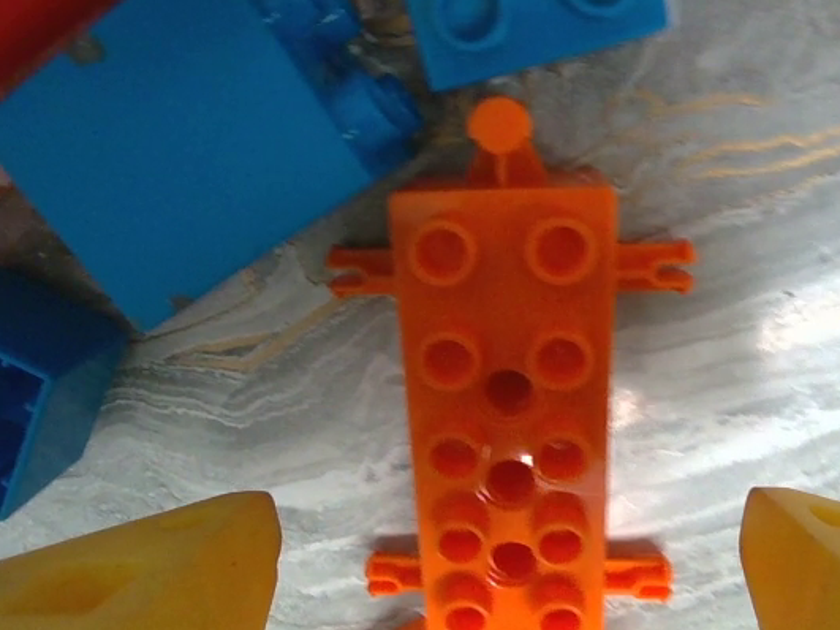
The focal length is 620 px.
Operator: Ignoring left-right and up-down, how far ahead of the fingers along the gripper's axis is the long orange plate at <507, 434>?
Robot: 0.4 in
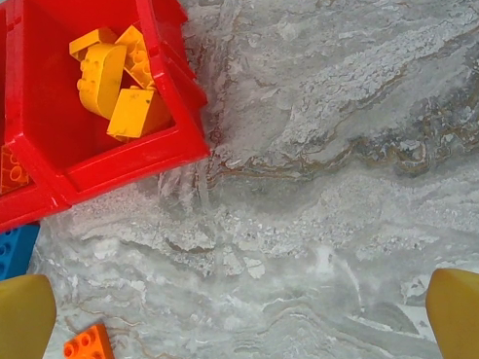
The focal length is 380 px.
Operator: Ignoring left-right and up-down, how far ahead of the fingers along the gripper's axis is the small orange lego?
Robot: 4.3 in
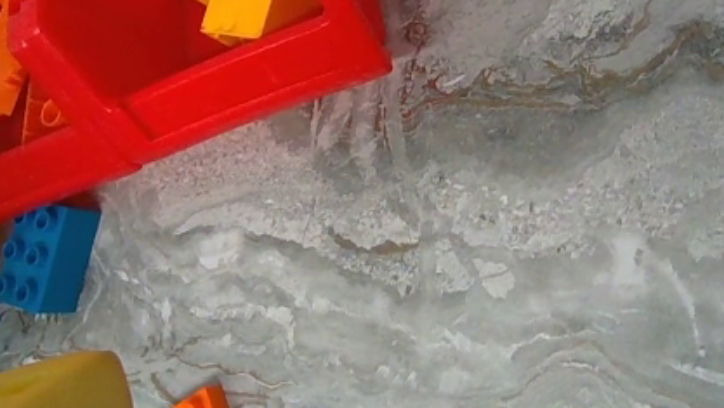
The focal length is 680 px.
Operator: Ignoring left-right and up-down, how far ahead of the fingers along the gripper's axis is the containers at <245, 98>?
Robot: 6.6 in
